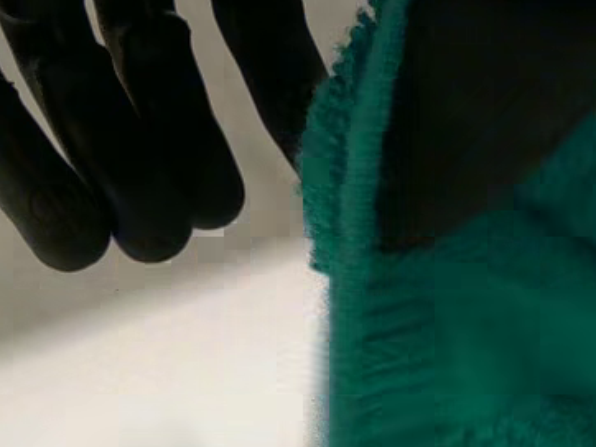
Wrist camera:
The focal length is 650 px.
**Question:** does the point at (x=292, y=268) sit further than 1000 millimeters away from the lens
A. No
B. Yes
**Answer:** A. No

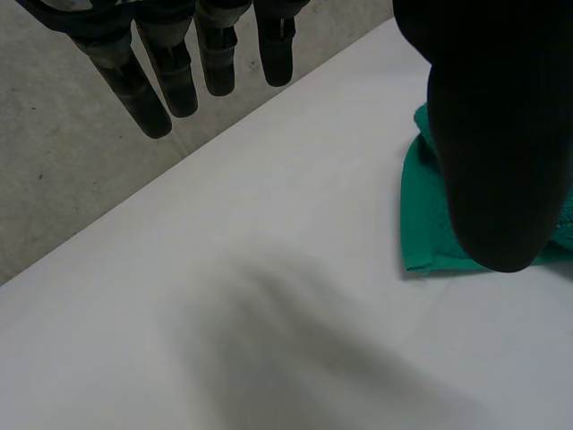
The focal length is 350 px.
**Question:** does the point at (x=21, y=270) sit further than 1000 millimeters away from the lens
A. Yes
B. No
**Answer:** B. No

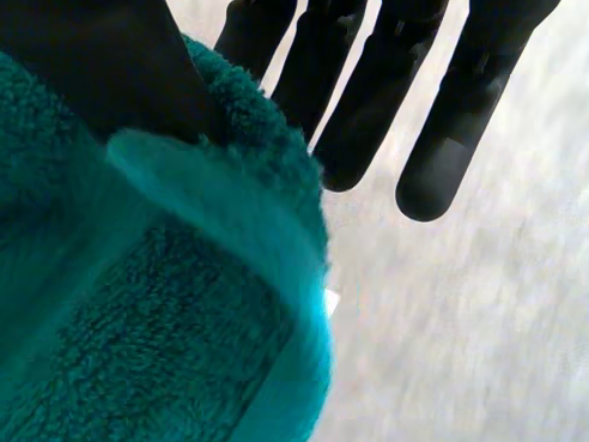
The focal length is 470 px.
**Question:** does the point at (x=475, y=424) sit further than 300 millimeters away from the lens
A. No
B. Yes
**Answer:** B. Yes

